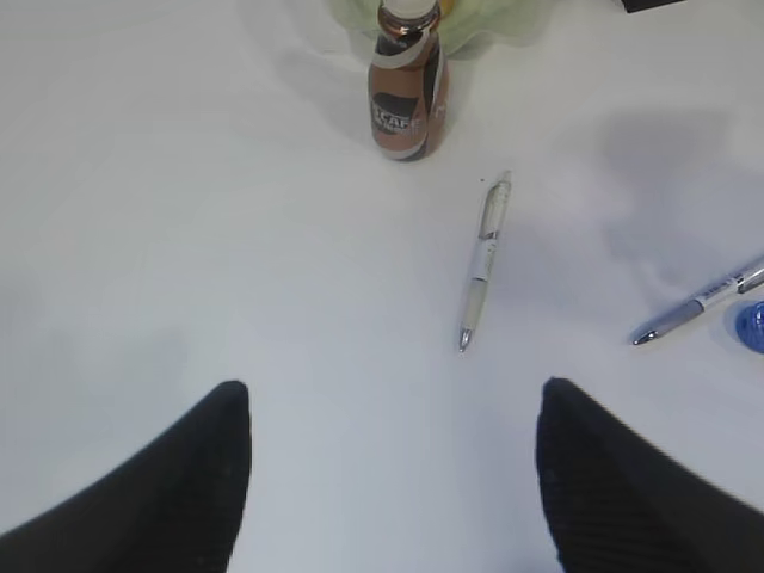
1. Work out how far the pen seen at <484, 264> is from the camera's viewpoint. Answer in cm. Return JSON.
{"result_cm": 42.9}
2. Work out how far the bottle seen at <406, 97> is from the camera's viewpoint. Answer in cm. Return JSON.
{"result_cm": 38.9}
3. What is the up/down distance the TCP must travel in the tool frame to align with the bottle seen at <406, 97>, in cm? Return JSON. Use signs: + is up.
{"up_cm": 3.8}
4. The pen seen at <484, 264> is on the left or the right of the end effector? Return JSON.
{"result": "right"}
